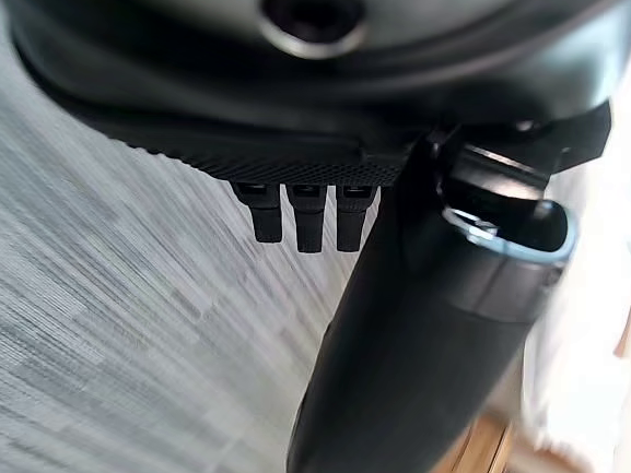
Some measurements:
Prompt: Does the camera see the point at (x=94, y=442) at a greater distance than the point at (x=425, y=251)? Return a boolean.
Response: true

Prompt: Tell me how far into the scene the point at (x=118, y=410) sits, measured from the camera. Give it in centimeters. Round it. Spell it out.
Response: seventy-two centimetres

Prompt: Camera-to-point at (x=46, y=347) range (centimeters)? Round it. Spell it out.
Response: sixty-one centimetres

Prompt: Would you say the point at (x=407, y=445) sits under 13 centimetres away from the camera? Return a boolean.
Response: true

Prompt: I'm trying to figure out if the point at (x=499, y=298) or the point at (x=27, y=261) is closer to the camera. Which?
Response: the point at (x=499, y=298)

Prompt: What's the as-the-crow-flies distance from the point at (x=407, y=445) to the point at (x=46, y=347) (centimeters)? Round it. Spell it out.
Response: seventy-four centimetres

